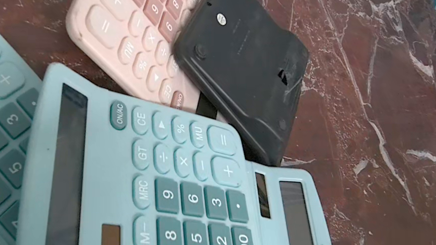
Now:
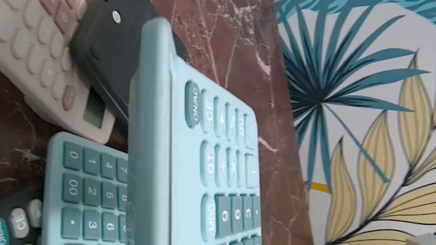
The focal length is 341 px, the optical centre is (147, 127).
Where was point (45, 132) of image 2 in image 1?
hidden
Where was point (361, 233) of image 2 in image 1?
out of view
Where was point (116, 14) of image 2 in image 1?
[221, 17]
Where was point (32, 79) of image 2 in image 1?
[139, 83]
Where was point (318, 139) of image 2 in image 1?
out of view
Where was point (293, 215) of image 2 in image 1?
out of view
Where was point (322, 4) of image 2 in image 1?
out of view
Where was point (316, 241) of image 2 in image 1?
out of view
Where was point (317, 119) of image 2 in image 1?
out of view
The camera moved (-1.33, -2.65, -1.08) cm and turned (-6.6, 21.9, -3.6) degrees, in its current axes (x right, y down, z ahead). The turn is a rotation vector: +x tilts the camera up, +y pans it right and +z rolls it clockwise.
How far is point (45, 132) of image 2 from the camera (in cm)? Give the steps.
In image 1: hidden, so can't triangulate
Depth by eye ≈ 26.0 cm
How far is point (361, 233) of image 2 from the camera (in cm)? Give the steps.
In image 1: out of view, so can't triangulate
Depth by eye ≈ 70.6 cm
